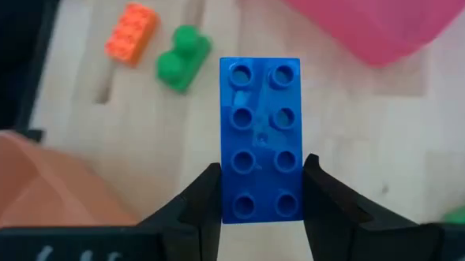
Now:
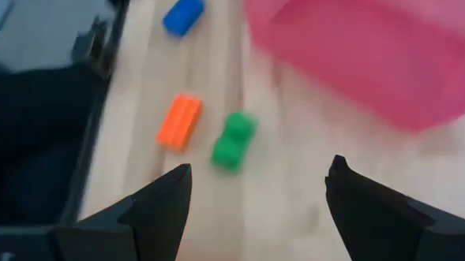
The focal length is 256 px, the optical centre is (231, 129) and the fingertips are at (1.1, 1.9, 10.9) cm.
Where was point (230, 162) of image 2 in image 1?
[173, 79]
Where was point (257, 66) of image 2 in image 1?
out of view
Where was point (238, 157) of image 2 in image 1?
[183, 74]
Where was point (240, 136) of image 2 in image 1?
[188, 52]
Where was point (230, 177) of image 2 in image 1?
[175, 97]
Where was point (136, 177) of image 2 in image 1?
[85, 93]
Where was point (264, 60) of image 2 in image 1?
out of view
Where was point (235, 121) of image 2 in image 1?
[185, 35]
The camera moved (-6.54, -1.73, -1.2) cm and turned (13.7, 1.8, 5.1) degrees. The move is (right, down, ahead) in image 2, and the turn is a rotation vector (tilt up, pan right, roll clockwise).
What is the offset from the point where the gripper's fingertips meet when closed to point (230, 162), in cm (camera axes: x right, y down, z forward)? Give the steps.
Same point in image 1: (173, 79)
Lens distortion: small
Without the rotation = (173, 79) rotated by (-13.7, -1.8, -5.1) degrees = (164, 146)
Disparity in x = 164 - 230 = -66 px
Pixels from centre = 164 - 231 = -67 px
Depth = (focal length * move right - pixels from centre * move ahead) / disparity = (256 * (-6.54) - (-67) * (-1.2)) / (-66) = (-1674.24 - 80.4) / (-66) = -1754.64 / (-66) = 26.6 cm
Right of the camera = (x - centre x) * depth / focal length = (230 - 231) * 26.6 / 256 = -0.1 cm
Down from the camera = (y - centre y) * depth / focal length = (162 - 129) * 26.6 / 256 = 3.4 cm
From the fingertips = (right, down, depth) - fingertips = (-0.1, 3.4, 26.6) - (1.1, 1.9, 10.9) = (-1.2, 1.5, 15.7) cm
Between the fingers? no
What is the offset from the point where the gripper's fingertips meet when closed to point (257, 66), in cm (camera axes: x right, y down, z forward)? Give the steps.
Same point in image 1: out of view, so can't triangulate
Depth ~ 34.1 cm
Right of the camera = (x - centre x) * depth / focal length = (257 - 231) * 34.1 / 256 = 3.5 cm
Down from the camera = (y - centre y) * depth / focal length = (66 - 129) * 34.1 / 256 = -8.4 cm
From the fingertips = (right, down, depth) - fingertips = (3.5, -8.4, 34.1) - (1.1, 1.9, 10.9) = (2.4, -10.3, 23.2) cm
Between the fingers? no
